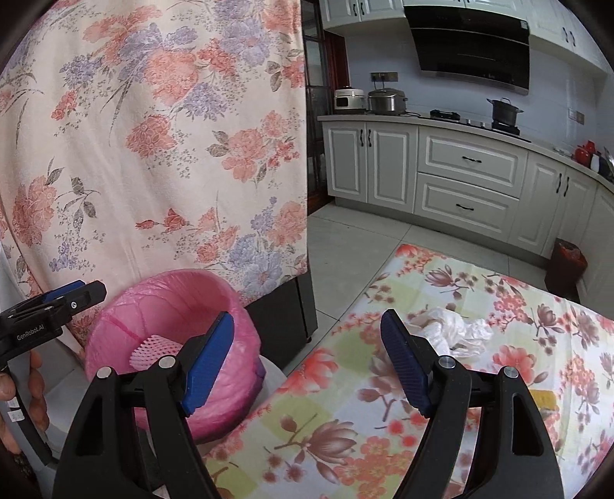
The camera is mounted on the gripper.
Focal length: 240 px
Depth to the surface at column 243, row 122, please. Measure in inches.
About 16.5 inches
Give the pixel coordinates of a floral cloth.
column 384, row 424
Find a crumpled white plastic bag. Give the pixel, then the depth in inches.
column 450, row 331, 8.2 inches
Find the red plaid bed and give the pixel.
Red plaid bed not visible
